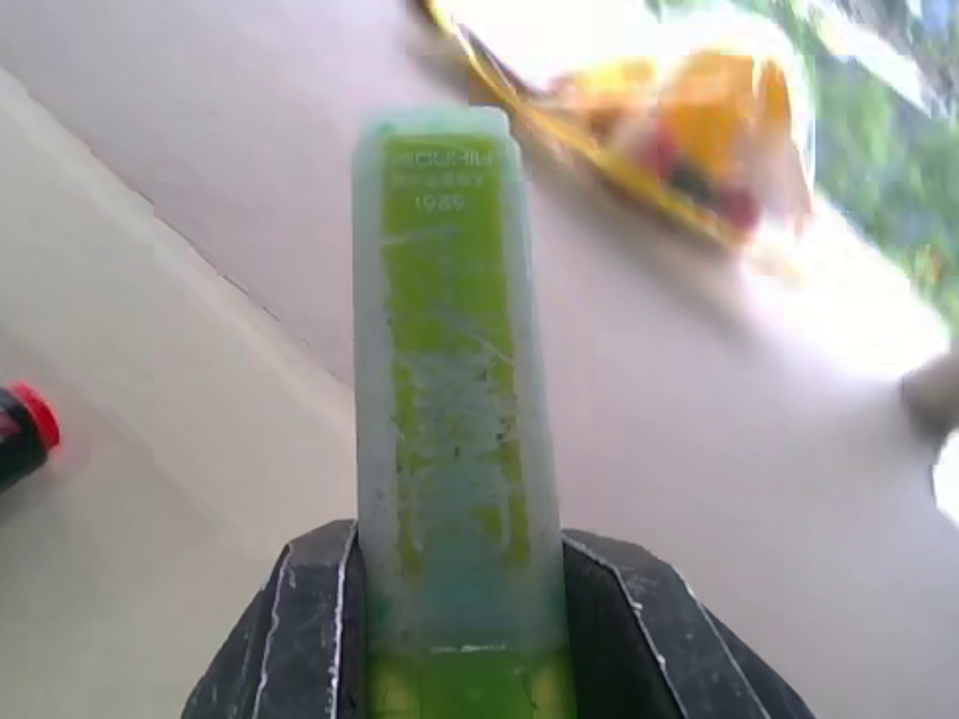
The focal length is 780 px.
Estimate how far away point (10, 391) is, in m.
0.166
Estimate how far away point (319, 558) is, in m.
0.084
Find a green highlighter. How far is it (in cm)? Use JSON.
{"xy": [449, 467], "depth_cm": 8.9}
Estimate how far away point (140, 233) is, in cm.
21.8
